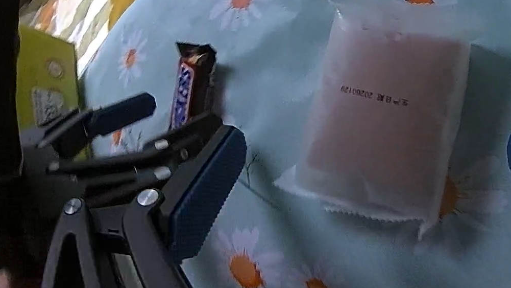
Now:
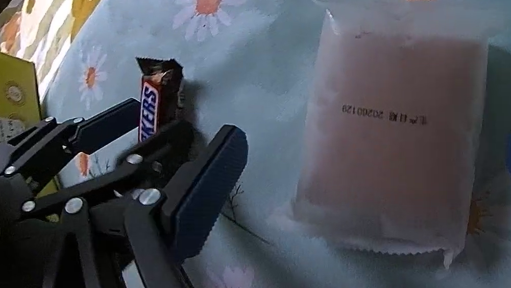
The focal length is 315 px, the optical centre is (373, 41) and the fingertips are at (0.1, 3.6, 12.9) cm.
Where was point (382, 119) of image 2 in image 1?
[372, 99]
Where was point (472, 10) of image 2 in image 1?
[460, 15]
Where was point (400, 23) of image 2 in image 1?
[397, 22]
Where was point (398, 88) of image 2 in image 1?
[386, 74]
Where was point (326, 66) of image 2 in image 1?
[332, 54]
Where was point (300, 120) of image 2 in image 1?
[310, 99]
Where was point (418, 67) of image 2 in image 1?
[405, 58]
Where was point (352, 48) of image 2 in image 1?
[353, 40]
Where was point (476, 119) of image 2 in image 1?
[455, 107]
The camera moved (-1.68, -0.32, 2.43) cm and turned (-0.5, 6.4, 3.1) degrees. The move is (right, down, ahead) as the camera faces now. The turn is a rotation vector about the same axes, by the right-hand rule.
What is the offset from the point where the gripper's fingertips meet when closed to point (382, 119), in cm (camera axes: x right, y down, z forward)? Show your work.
Same point in image 1: (372, 99)
Lens distortion: small
Without the rotation = (372, 99) rotated by (0.5, -6.4, -3.1) degrees = (340, 97)
Disparity in x = 340 - 382 = -42 px
Pixels from centre = 340 - 373 = -33 px
Depth = (focal length * move right - pixels from centre * move ahead) / disparity = (315 * (-1.68) - (-33) * 2.43) / (-42) = (-529.2 - (-80.19)) / (-42) = -449.01 / (-42) = 10.7 cm
Right of the camera = (x - centre x) * depth / focal length = (382 - 373) * 10.7 / 315 = 0.3 cm
Down from the camera = (y - centre y) * depth / focal length = (119 - 41) * 10.7 / 315 = 2.6 cm
From the fingertips = (right, down, depth) - fingertips = (0.3, 2.6, 10.7) - (0.1, 3.6, 12.9) = (0.2, -1.0, -2.2) cm
Would closing now pinch that exact spot? maybe
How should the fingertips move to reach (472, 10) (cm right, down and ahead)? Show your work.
Same point in image 1: (460, 15)
Lens distortion: small
Without the rotation = (460, 15) rotated by (0.5, -6.4, -3.1) degrees = (422, 9)
Disparity in x = 422 - 472 = -50 px
Pixels from centre = 422 - 373 = 49 px
Depth = (focal length * move right - pixels from centre * move ahead) / disparity = (315 * (-1.68) - 49 * 2.43) / (-50) = (-529.2 - 119.07) / (-50) = -648.27 / (-50) = 13.0 cm
Right of the camera = (x - centre x) * depth / focal length = (472 - 373) * 13.0 / 315 = 4.1 cm
Down from the camera = (y - centre y) * depth / focal length = (10 - 41) * 13.0 / 315 = -1.3 cm
From the fingertips = (right, down, depth) - fingertips = (4.1, -1.3, 13.0) - (0.1, 3.6, 12.9) = (4.0, -4.9, 0.1) cm
Would closing now pinch that exact spot? no
